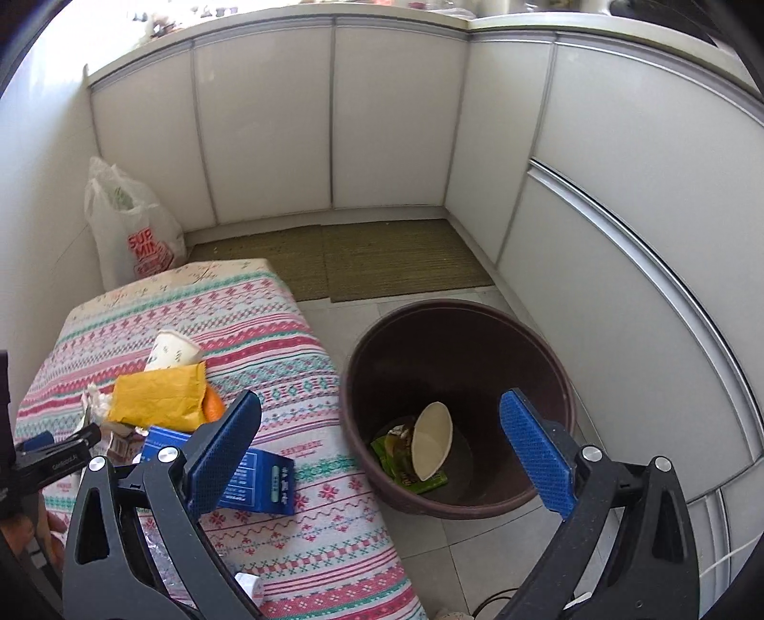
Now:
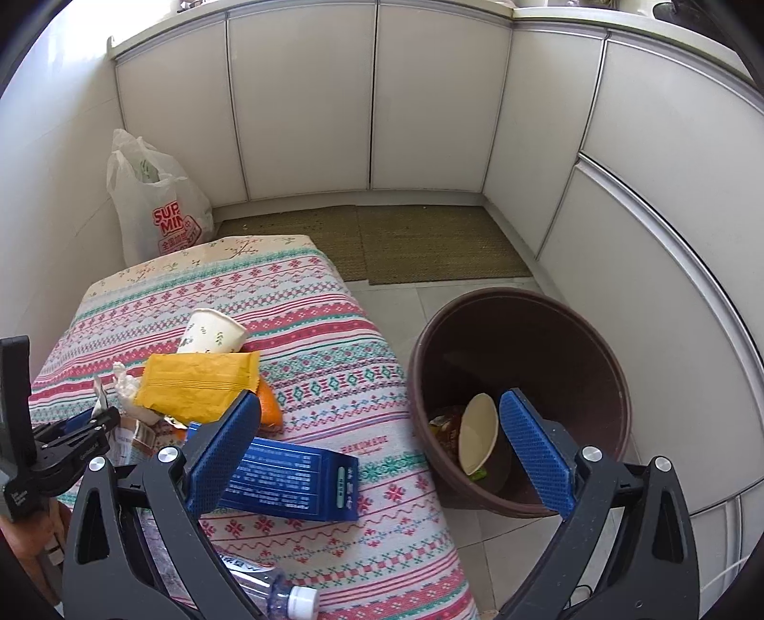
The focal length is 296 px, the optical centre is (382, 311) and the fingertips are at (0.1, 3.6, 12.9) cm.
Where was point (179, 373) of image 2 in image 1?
[142, 388]
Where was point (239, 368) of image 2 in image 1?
[189, 378]
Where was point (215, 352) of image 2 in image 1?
[173, 368]
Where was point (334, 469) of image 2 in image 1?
[268, 467]
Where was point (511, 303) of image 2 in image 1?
[449, 313]
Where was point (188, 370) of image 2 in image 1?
[149, 384]
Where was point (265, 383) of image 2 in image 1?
[217, 395]
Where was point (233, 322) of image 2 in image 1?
[190, 341]
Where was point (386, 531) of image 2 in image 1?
[321, 527]
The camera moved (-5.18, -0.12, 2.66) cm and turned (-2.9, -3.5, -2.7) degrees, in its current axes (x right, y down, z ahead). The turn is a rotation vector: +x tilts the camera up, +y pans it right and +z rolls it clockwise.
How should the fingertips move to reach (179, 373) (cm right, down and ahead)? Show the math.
In image 1: (142, 388)
Lens distortion: too large to triangulate
Depth by eye: about 21.7 cm
Right of the camera: about -18.4 cm
Down from the camera: about 5.7 cm
Offset = (right, down, depth) - fingertips = (-18.4, 5.7, 21.7) - (0.1, 3.6, 12.9) = (-18.5, 2.1, 8.8) cm
If I closed now, would that point be between the fingertips? no
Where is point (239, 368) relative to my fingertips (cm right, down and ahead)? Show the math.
In image 1: (189, 378)
Lens distortion: too large to triangulate
Depth by eye: about 23.6 cm
Right of the camera: about -12.6 cm
Down from the camera: about 5.1 cm
Offset = (right, down, depth) - fingertips = (-12.6, 5.1, 23.6) - (0.1, 3.6, 12.9) = (-12.7, 1.5, 10.7) cm
If I closed now, would that point be between the fingertips? no
